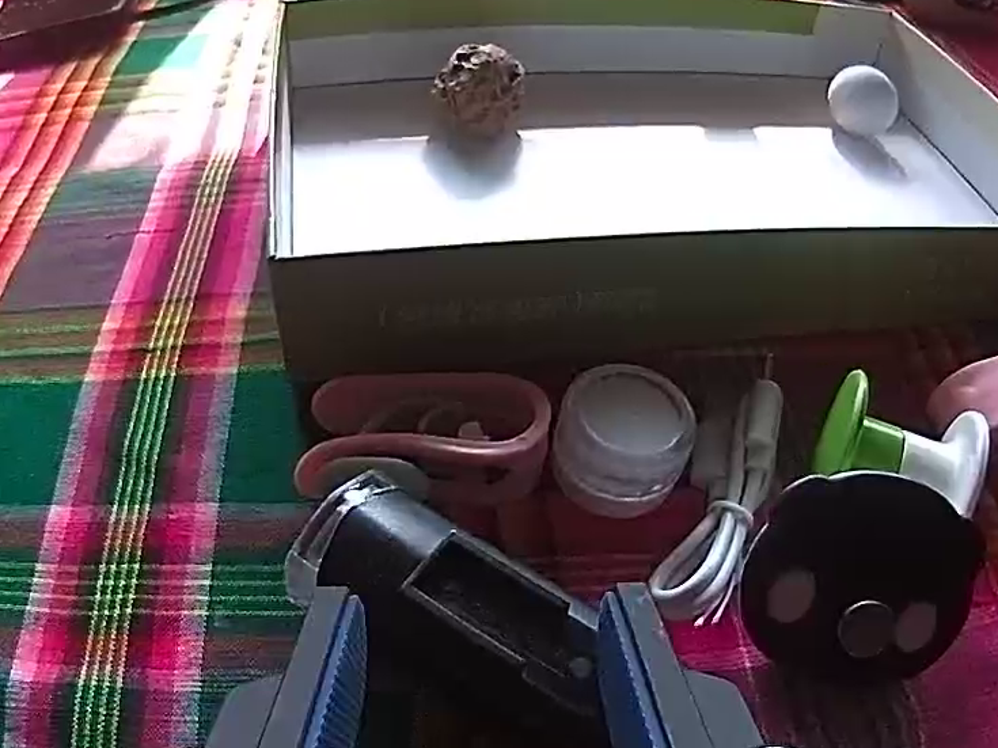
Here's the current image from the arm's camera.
**How wide must the gripper open to fit around the brown wrinkled walnut @ column 481, row 84? Use mm.**
~27mm

**Find the depth of the box @ column 678, row 194. Use mm.**
~243mm

**What depth does the camera see the ball at? Use mm.**
~264mm

